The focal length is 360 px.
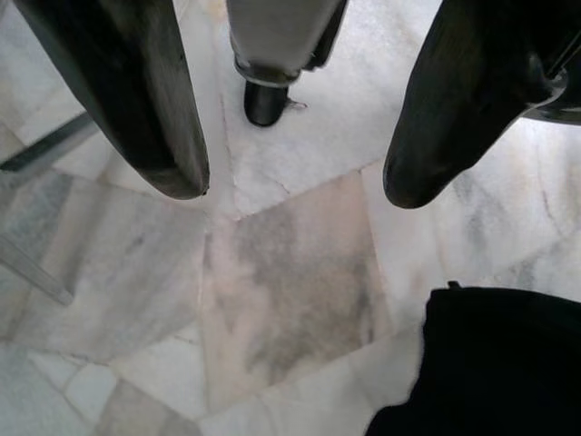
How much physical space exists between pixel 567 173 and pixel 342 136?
1.448 feet

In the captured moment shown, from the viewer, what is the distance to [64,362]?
630 mm

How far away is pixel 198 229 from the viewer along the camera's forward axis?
632 mm

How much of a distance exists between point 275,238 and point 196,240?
0.137m

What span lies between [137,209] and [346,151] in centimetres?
37.4

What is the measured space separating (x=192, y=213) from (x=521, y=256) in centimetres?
61.4

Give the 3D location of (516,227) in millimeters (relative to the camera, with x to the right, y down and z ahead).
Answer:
(424, 8, 682)

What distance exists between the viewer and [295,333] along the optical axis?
661mm

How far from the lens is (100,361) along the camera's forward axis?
0.636 meters

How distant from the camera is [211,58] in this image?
2.003 feet

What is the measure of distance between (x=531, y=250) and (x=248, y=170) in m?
0.552

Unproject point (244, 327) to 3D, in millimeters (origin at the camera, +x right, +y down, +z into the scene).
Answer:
(-83, 187, 652)

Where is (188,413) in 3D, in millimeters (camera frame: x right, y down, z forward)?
(-186, 346, 657)

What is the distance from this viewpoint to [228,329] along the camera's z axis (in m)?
0.650

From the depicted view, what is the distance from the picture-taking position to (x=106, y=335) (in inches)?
24.92

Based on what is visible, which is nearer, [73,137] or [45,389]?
[73,137]

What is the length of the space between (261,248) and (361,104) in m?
0.307

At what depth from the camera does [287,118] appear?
2.063ft

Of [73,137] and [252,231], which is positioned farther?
[252,231]

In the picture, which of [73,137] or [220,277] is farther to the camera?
[220,277]

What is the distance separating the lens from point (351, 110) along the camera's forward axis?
0.636 metres
